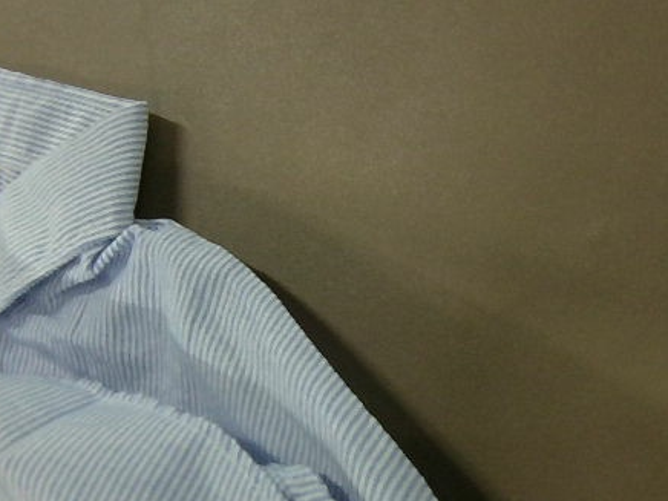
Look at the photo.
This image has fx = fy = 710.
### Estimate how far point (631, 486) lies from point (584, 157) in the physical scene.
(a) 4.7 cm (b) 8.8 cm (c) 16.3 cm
(b) 8.8 cm

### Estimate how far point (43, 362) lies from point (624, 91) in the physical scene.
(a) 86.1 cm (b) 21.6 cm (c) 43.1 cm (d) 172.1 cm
(b) 21.6 cm

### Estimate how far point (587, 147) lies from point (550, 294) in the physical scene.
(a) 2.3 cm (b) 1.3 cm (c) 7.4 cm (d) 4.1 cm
(d) 4.1 cm

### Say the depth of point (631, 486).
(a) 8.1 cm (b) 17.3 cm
(b) 17.3 cm

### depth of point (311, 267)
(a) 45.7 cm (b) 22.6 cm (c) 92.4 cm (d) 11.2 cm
(b) 22.6 cm

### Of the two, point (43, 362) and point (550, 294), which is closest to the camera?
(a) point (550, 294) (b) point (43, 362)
(a) point (550, 294)

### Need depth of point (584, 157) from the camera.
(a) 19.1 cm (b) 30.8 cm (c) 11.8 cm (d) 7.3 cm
(a) 19.1 cm

